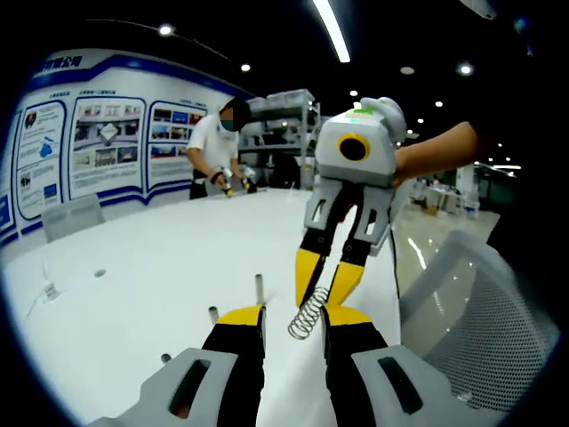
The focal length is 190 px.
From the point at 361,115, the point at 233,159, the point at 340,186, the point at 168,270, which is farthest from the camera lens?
the point at 233,159

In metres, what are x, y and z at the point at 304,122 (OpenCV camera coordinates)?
(0.168, -1.127, 2.019)

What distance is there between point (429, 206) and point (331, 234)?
5.551 m

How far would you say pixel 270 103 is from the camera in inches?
88.16

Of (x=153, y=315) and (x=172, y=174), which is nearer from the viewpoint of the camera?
(x=153, y=315)

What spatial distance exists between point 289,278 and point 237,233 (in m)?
0.302

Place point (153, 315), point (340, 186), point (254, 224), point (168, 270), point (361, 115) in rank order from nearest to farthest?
point (361, 115)
point (340, 186)
point (153, 315)
point (168, 270)
point (254, 224)

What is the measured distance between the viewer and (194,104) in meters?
2.029

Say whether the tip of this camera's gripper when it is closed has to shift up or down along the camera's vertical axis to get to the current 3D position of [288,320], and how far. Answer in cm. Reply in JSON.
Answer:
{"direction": "down", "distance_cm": 9.5}

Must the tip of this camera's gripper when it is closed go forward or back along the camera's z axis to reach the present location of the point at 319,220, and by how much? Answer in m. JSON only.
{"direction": "forward", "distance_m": 0.054}

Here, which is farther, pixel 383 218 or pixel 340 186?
pixel 340 186

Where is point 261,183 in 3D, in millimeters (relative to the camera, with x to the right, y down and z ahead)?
(-380, -460, 2481)

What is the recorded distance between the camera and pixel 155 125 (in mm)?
1608

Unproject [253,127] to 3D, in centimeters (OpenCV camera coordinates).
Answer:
(-66.3, -164.7, 312.0)

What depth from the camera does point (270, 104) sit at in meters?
2.238

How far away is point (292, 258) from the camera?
1.491ft

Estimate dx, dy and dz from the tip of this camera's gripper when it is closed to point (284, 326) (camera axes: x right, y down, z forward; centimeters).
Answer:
(-1.2, 9.9, 12.7)

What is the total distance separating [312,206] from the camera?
0.589 ft

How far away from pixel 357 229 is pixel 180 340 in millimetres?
263

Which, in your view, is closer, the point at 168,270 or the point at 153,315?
the point at 153,315

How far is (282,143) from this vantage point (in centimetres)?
231.9

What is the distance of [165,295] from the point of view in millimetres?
269

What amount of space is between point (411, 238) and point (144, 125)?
4042mm

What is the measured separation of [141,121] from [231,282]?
2261 mm

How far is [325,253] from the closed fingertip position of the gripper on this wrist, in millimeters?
61

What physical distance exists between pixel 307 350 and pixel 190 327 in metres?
0.168

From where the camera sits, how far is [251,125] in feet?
10.038
